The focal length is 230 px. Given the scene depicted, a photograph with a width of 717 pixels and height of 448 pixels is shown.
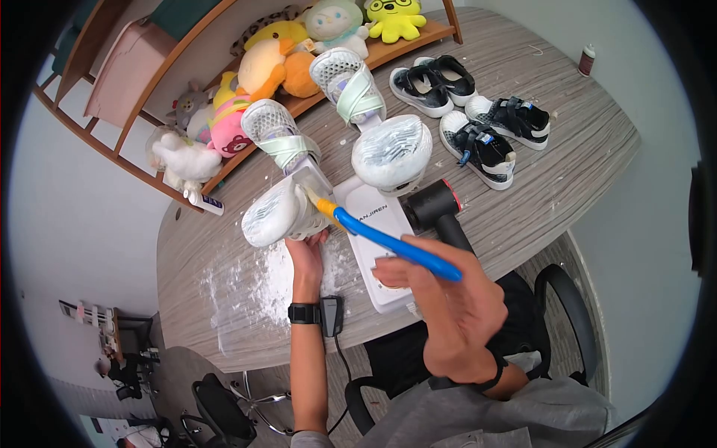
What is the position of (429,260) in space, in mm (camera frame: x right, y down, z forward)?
(48, 28, 150)

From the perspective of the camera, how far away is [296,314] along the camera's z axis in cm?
35.0

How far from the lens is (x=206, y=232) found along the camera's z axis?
636 millimetres

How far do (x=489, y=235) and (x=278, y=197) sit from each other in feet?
1.025

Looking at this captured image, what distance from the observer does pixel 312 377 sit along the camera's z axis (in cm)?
32.3

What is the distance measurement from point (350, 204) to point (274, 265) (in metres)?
0.245

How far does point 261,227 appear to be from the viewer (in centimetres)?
18.4

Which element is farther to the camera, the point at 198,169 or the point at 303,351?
the point at 198,169

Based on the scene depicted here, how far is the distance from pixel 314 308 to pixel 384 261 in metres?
0.237

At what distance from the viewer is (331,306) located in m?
0.353

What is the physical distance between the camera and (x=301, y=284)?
359 millimetres

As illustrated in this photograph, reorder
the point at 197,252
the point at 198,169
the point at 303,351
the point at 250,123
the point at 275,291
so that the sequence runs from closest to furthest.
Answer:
the point at 250,123
the point at 303,351
the point at 275,291
the point at 198,169
the point at 197,252

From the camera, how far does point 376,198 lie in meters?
0.339

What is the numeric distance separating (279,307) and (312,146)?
32.7 cm

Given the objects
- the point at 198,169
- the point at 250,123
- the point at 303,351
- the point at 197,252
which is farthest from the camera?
the point at 197,252

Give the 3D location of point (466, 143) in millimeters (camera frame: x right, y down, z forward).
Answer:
(175, -126, 333)

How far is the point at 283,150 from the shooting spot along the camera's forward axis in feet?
1.064

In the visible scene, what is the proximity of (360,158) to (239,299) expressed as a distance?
1.630 ft

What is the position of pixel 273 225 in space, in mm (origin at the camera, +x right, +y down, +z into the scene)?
(-72, 5, 185)

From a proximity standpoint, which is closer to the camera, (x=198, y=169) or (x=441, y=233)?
(x=441, y=233)

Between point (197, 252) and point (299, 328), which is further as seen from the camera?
point (197, 252)

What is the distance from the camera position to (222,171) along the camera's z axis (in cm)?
58.4

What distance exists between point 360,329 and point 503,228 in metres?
0.292
